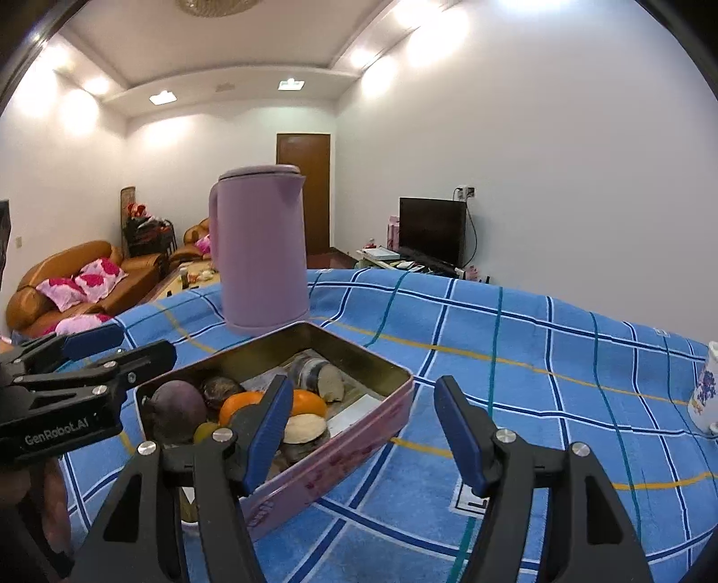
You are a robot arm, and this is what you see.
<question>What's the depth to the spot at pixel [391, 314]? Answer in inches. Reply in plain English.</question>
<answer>From the lens, the spot at pixel [391, 314] is about 15.2 in away.</answer>
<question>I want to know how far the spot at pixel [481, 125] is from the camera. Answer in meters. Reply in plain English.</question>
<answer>Relative to the camera, the spot at pixel [481, 125] sits at a depth of 1.399 m.</answer>
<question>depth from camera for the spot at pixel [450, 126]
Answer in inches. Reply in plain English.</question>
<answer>Looking through the camera, the spot at pixel [450, 126] is about 65.0 in away.</answer>
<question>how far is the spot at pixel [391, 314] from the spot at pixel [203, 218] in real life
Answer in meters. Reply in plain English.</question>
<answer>The 3D distance between the spot at pixel [203, 218] and the spot at pixel [391, 314] comes to 4.241 m.</answer>
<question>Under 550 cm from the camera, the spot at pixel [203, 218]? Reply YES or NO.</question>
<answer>YES</answer>
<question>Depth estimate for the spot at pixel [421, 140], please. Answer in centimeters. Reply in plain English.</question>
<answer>The depth of the spot at pixel [421, 140] is 200.5 cm.</answer>
